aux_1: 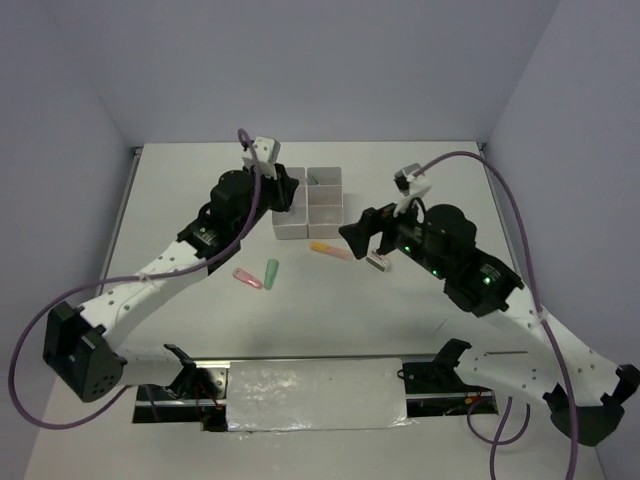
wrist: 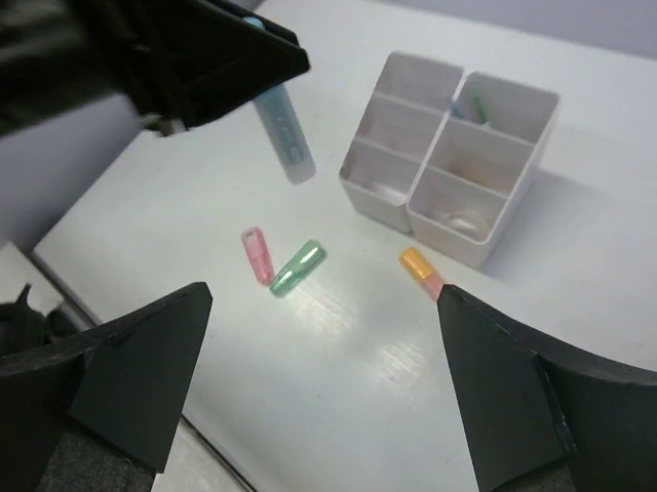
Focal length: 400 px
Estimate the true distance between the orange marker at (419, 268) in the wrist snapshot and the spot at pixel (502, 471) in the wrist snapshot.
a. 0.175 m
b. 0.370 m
b. 0.370 m
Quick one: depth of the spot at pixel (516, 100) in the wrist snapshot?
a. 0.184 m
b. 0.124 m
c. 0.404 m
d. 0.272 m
c. 0.404 m
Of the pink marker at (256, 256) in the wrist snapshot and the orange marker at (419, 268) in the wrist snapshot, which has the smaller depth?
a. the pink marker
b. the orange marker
b. the orange marker
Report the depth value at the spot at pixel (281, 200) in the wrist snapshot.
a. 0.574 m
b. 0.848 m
a. 0.574 m
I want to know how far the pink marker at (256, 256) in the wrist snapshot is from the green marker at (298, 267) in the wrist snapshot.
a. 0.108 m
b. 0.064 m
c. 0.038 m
b. 0.064 m
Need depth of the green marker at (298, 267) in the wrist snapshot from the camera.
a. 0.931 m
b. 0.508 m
b. 0.508 m
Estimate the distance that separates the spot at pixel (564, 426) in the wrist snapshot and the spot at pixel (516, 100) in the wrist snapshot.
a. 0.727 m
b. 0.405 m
b. 0.405 m
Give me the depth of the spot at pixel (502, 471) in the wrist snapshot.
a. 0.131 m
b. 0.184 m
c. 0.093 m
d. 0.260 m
c. 0.093 m
